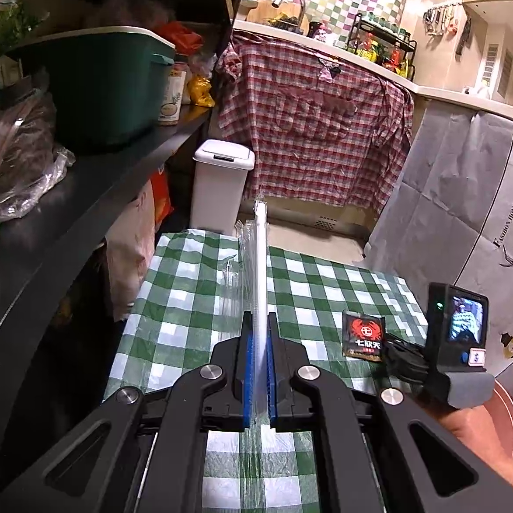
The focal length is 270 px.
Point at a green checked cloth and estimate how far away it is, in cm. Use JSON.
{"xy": [246, 465], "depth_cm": 18.8}
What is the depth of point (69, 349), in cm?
38.1
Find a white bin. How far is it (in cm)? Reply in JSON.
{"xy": [225, 163], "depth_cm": 79.2}
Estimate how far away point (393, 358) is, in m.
0.235
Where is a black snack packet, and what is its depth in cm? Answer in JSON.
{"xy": [363, 331], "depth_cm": 36.3}
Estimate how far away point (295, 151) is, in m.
1.013
